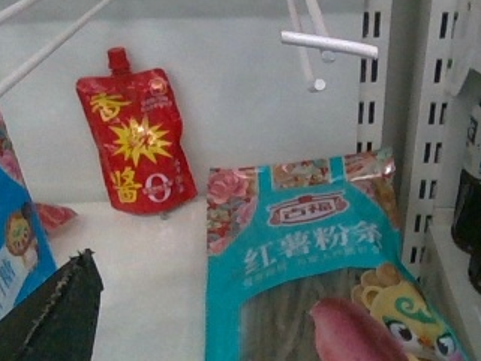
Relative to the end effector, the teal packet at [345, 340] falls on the right.
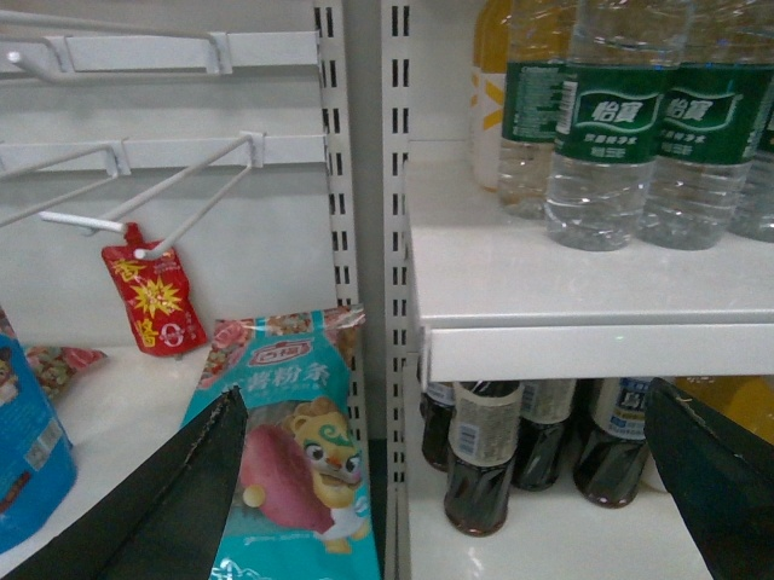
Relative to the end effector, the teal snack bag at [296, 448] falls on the left.
